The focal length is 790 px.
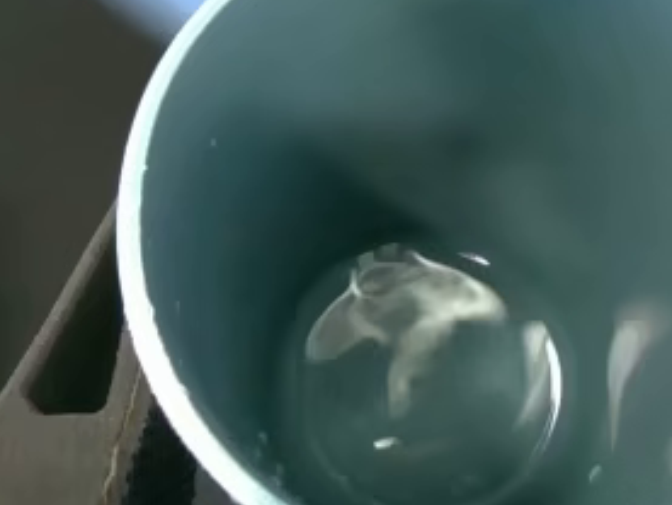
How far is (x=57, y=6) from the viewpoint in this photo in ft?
1.18

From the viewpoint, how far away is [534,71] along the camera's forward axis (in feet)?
0.35

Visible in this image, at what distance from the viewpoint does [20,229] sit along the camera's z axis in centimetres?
34.5

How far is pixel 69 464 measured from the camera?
3.06 inches

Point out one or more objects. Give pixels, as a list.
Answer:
- teal-green cup (474, 66)

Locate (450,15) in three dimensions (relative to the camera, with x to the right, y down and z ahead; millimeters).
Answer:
(15, -31, 100)

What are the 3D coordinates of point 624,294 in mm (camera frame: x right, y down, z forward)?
(43, 6, 117)

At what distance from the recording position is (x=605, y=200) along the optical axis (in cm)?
11.3

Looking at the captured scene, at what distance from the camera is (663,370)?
0.10m

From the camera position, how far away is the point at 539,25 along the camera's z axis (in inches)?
3.84

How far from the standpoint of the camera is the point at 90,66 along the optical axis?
0.35 m
